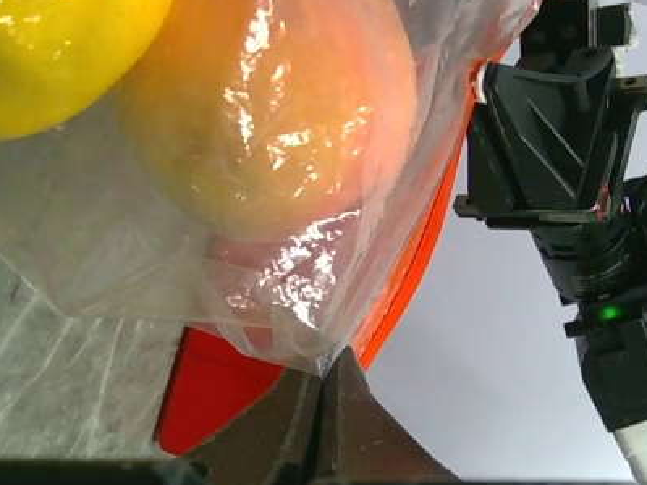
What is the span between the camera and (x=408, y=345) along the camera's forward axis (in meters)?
0.834

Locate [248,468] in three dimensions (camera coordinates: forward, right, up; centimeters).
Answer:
(7.5, -0.9, -2.7)

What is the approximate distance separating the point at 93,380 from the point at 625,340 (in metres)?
0.289

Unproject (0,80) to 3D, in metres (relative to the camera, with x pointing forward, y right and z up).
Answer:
(0.107, -0.053, 0.026)

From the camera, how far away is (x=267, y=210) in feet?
0.424

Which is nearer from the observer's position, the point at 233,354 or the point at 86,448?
the point at 86,448

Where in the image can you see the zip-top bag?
(309, 270)

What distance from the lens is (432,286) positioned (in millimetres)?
840

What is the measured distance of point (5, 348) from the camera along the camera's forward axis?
0.224 m

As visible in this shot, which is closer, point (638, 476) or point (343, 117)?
point (343, 117)

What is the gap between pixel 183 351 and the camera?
36.5 centimetres

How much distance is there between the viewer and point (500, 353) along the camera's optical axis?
0.810m

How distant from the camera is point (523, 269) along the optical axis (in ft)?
2.700

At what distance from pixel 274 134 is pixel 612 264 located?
295 millimetres

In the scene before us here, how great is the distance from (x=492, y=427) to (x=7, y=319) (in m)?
0.695

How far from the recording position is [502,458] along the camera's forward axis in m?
0.787

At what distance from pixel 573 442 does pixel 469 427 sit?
13.1 centimetres

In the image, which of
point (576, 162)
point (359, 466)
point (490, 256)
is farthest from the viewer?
point (490, 256)
